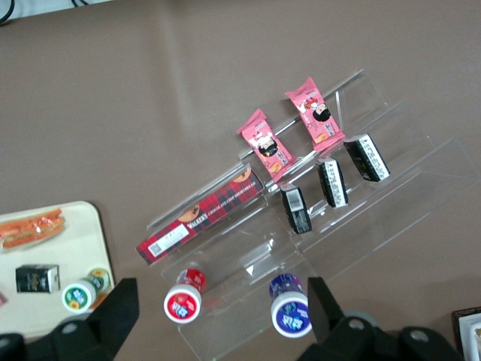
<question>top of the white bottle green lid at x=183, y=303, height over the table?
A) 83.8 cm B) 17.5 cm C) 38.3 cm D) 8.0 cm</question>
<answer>B)</answer>
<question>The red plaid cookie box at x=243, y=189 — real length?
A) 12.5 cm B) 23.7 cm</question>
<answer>B)</answer>
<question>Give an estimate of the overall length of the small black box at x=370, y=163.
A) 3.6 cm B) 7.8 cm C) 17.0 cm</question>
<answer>B)</answer>
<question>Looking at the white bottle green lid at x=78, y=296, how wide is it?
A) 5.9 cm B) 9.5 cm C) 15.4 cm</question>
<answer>A)</answer>
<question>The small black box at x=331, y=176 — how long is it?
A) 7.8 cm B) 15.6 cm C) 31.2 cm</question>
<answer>A)</answer>
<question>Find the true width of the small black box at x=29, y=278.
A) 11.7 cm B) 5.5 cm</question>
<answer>B)</answer>
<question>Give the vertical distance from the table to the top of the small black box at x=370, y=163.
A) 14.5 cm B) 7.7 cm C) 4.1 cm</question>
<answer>A)</answer>
